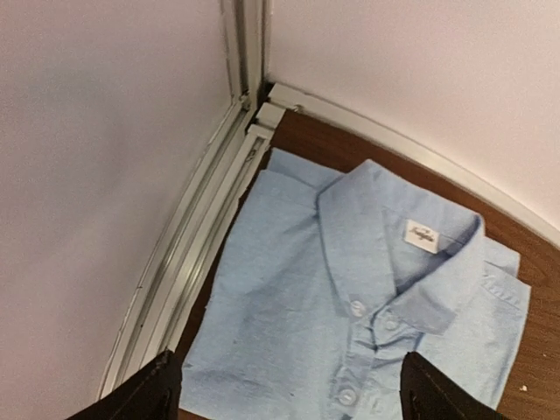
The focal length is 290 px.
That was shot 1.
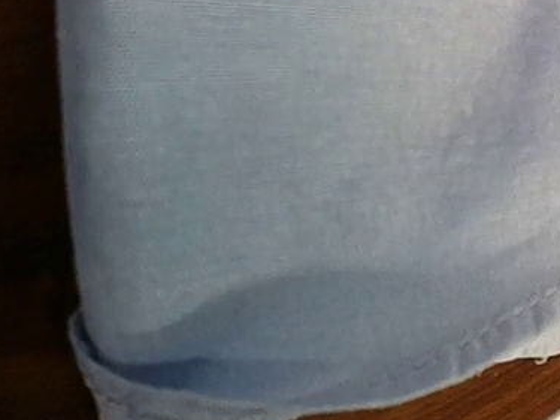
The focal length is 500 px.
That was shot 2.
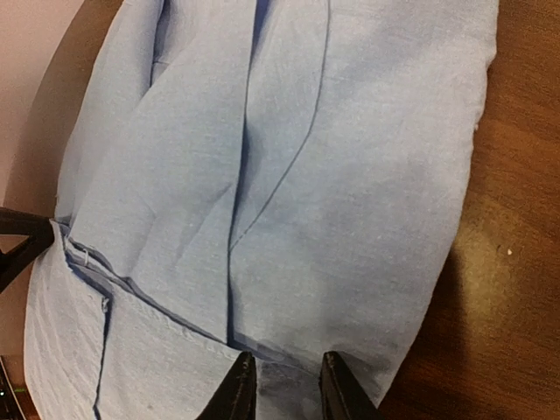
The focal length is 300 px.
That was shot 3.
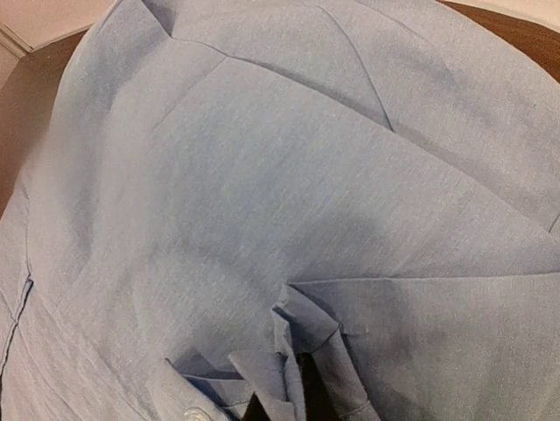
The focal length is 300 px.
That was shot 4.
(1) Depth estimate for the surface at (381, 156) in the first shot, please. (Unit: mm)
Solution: 262 mm
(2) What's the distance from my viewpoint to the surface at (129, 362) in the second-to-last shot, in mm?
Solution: 136 mm
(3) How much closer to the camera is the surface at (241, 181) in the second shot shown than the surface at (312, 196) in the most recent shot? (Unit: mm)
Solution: 46 mm
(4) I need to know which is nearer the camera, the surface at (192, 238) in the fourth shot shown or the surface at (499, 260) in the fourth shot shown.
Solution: the surface at (499, 260) in the fourth shot shown
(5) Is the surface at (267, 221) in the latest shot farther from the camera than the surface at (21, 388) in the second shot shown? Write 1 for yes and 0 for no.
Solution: 1
